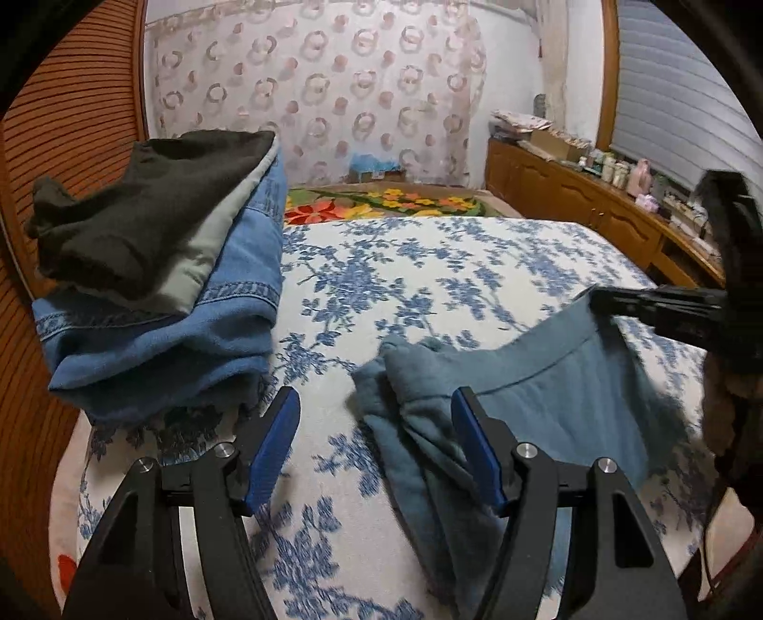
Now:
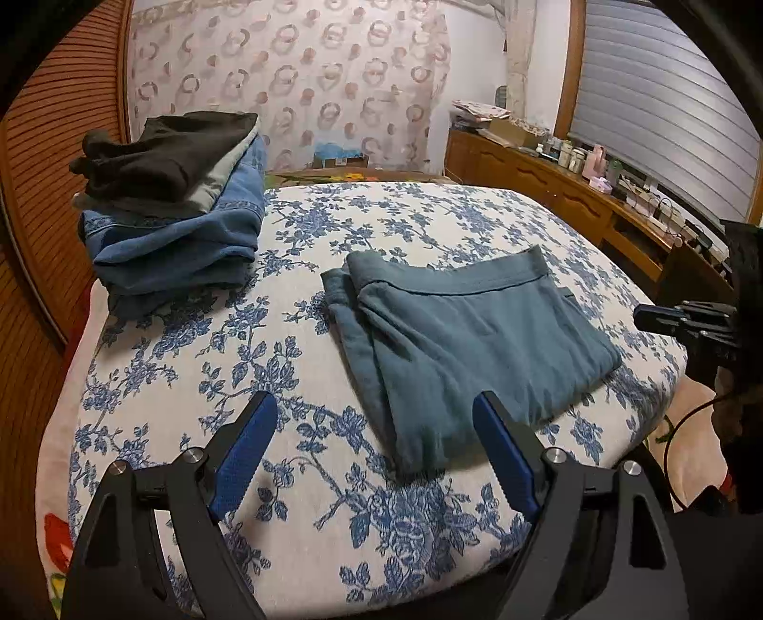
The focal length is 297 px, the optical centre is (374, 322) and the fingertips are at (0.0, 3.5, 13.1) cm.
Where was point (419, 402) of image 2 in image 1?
out of view
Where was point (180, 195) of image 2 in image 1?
[144, 288]
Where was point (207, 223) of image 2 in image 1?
[185, 339]
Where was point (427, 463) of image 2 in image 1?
out of view
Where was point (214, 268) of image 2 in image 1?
[210, 391]
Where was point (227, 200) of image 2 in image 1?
[223, 280]
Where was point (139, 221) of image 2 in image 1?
[100, 317]
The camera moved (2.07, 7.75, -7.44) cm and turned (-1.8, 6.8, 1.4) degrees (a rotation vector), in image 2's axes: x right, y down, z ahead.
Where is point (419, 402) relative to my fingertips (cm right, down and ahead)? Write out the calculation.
Same point in image 1: out of view, so can't triangulate
Depth by eye ~ 14.5 cm
Right of the camera ~ 2.3 cm
Down from the camera ~ 4.1 cm
From the fingertips = (right, down, depth) - fingertips = (2.3, 4.1, 14.5) - (0.0, 3.5, 13.1) = (2.3, 0.6, 1.4) cm
If I closed now, would that point be between the fingertips? maybe
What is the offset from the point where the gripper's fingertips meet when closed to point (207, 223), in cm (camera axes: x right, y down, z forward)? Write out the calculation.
Same point in image 1: (185, 339)
Lens distortion: too large to triangulate
Depth by eye ~ 18.1 cm
Right of the camera ~ -12.1 cm
Down from the camera ~ -7.2 cm
From the fingertips = (right, down, depth) - fingertips = (-12.1, -7.2, 18.1) - (0.0, 3.5, 13.1) = (-12.1, -10.7, 5.0) cm
If I closed now, would that point be between the fingertips? no
